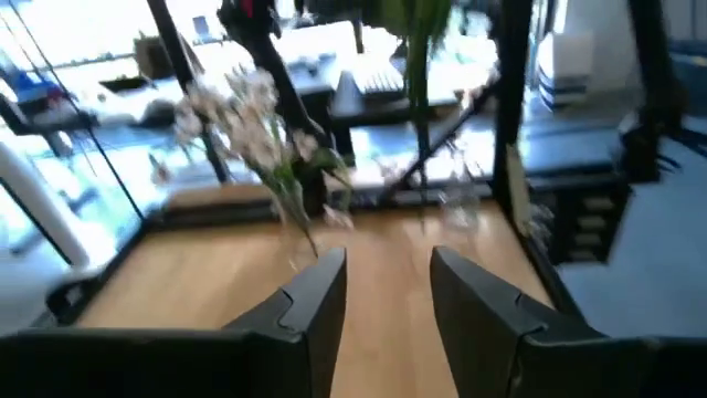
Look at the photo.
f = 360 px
Q: depth from camera for the spot at pixel x=53, y=354
Roughly is fine.
A: 0.03 meters.
Q: depth from camera for the spot at pixel x=580, y=185
Roughly is fine.
A: 0.67 meters.
Q: depth from camera for the spot at pixel x=88, y=52
Roughly is fine.
A: 2.95 meters.
Q: depth from camera for the spot at pixel x=419, y=242
Roughly is fine.
A: 0.62 meters.
Q: depth from camera for the spot at pixel x=536, y=311
Roughly is fine.
A: 0.07 meters.
